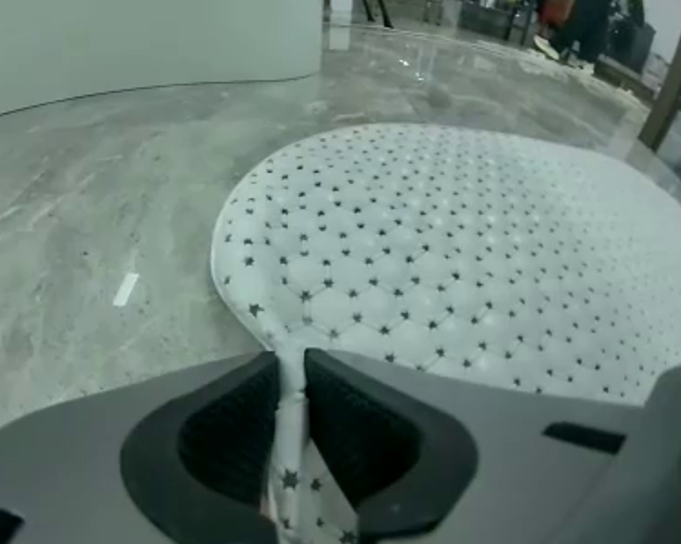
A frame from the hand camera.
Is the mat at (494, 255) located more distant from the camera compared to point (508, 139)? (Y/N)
N
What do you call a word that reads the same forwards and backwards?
A palindrome
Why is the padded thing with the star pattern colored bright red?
It isn't red; it's white with small dark stars.
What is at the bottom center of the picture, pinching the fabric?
A gripper's two jaws
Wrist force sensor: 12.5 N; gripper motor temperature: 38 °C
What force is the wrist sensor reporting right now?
The wrist sensor is reporting a force of 12.5 N.
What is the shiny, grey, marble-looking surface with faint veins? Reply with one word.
Floor
